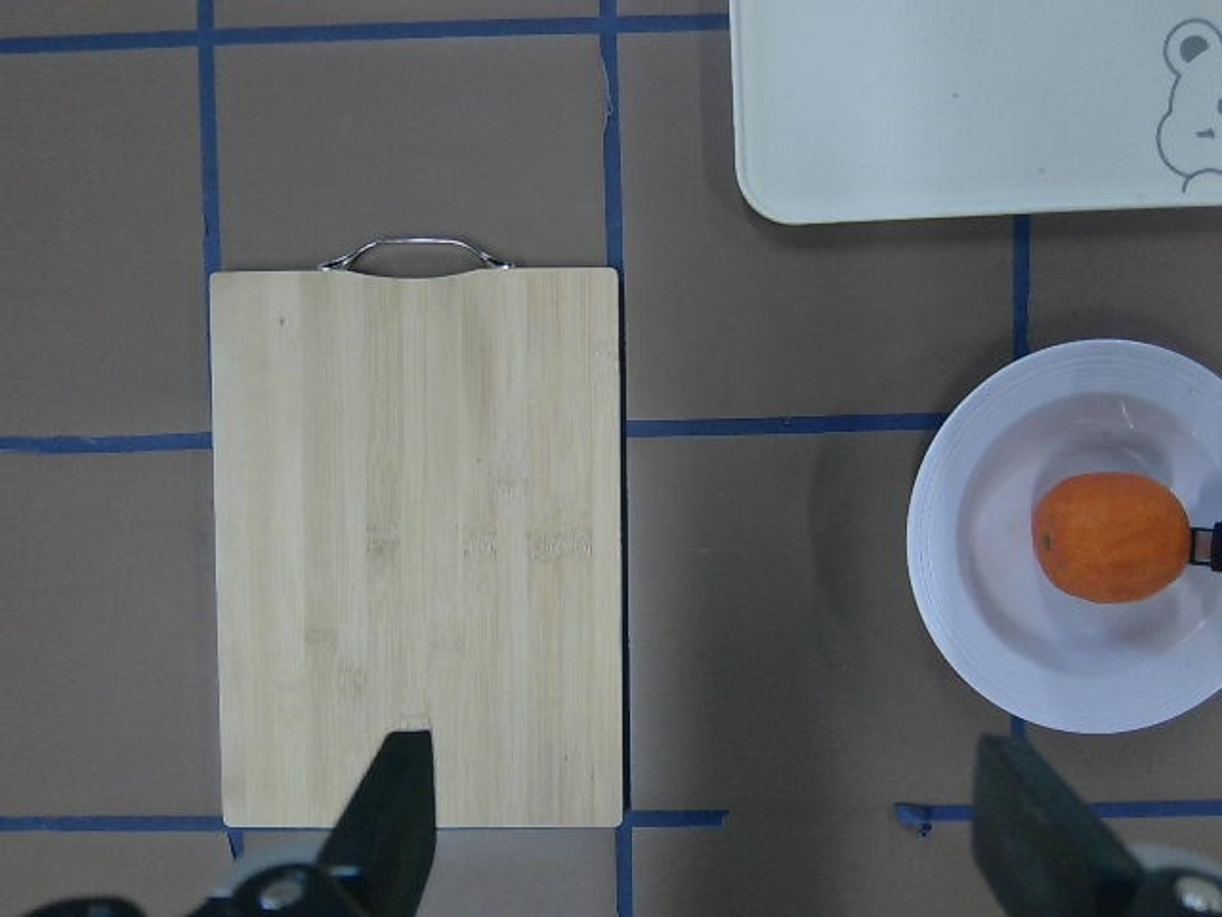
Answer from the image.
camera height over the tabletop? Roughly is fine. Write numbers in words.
Five hundred thirty-two millimetres

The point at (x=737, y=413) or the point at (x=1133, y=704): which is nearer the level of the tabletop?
The point at (x=737, y=413)

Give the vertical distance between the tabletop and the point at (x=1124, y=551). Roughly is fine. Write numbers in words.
Sixty-six millimetres

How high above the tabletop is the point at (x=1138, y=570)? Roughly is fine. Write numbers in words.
Sixty-three millimetres

